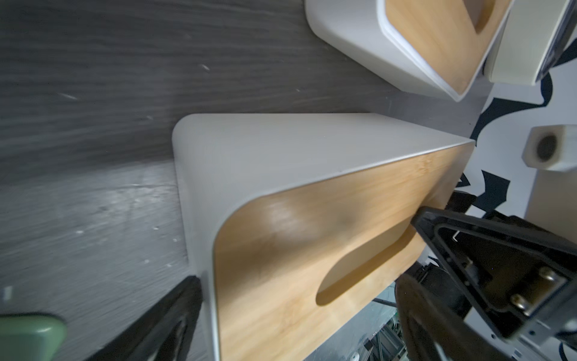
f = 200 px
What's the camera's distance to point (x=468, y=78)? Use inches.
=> Approx. 8 inches
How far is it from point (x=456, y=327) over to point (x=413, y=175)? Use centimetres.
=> Approx. 7 centimetres
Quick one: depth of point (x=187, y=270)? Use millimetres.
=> Approx. 164 millimetres
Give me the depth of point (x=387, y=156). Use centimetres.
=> Approx. 10 centimetres
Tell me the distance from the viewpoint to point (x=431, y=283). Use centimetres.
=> Approx. 37 centimetres
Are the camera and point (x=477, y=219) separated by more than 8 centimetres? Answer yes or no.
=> Yes
